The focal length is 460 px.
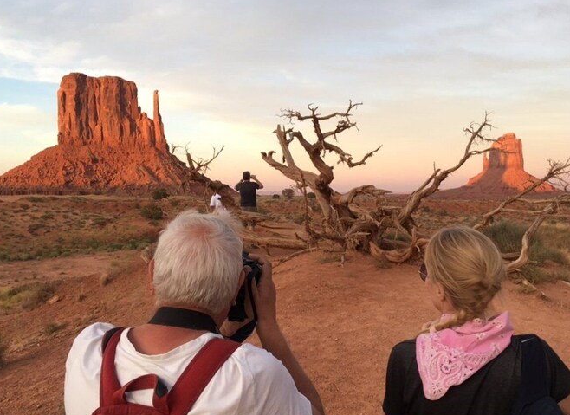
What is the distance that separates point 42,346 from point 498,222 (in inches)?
457

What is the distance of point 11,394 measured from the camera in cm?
594

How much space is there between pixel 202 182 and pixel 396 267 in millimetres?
4418

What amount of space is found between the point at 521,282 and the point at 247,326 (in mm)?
8007

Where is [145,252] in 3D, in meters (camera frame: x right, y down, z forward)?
(-0.88, 0.29, 2.96)

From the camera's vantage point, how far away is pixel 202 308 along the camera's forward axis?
153 centimetres

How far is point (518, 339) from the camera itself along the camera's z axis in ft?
5.35

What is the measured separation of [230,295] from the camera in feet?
5.22

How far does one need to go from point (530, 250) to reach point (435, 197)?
58.5m

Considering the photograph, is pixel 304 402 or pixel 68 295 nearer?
pixel 304 402

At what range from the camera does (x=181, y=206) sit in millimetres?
45109

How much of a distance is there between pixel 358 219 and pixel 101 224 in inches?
1052

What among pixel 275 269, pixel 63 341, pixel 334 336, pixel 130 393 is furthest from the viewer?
pixel 275 269

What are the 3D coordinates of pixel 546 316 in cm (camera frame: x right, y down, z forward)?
(406, 170, 709)

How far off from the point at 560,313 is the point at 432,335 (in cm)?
689

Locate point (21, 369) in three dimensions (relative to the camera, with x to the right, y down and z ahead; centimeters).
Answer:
(-392, 241, 699)

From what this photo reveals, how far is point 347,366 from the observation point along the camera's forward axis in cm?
521

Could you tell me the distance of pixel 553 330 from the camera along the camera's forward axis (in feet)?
21.3

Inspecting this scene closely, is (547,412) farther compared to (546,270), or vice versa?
(546,270)

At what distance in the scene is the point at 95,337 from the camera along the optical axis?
5.13 ft

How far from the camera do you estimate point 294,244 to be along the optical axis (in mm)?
10549

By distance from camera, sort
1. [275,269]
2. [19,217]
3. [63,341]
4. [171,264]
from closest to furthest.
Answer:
[171,264] → [63,341] → [275,269] → [19,217]

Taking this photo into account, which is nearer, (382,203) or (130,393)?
(130,393)
